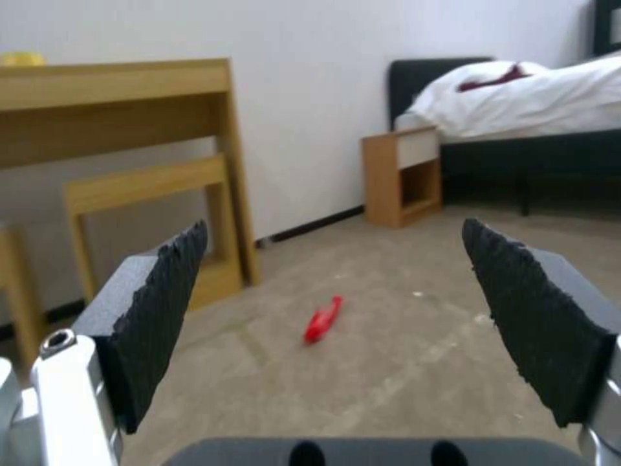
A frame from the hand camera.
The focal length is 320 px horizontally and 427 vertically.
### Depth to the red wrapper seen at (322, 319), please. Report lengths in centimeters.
approximately 104.7 centimeters

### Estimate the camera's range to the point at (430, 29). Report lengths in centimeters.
approximately 264.1 centimeters

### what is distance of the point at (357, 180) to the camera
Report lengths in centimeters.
approximately 239.1 centimeters

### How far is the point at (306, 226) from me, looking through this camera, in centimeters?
approximately 219.9 centimeters

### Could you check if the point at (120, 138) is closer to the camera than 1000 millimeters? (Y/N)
N

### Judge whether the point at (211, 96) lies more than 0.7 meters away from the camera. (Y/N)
Y

